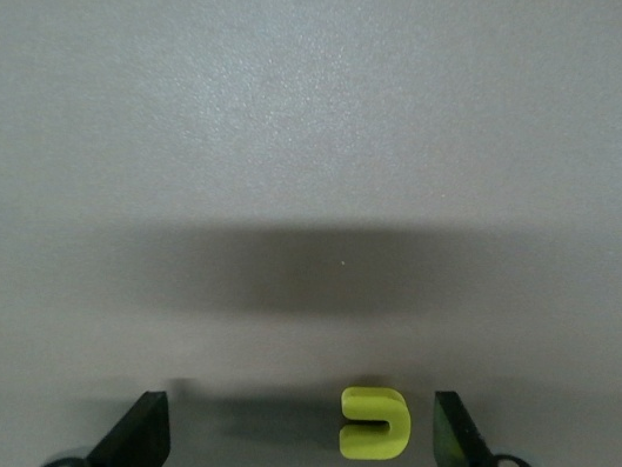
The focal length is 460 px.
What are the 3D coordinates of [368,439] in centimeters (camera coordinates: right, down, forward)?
(2.0, 7.2, 15.8)

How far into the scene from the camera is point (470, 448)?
114 millimetres

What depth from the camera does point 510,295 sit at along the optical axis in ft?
0.519

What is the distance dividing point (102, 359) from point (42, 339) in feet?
0.070

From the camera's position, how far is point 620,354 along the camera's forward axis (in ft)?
0.526

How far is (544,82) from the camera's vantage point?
5.85 inches

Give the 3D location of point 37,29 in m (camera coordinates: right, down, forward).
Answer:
(-0.088, -0.065, 0.148)

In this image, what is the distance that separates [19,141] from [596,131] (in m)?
0.194

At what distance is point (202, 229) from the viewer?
0.156m

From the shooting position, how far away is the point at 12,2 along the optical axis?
0.147 meters

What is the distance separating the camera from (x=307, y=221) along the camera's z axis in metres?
0.155

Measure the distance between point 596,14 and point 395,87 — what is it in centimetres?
7.1

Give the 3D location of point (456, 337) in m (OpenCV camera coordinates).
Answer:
(0.052, 0.037, 0.160)

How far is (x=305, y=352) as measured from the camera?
0.529 ft

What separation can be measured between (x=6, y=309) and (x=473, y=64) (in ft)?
0.587

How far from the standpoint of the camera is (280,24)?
14.7 cm

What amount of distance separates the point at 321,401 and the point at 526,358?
7.5cm

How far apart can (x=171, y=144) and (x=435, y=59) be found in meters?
0.092
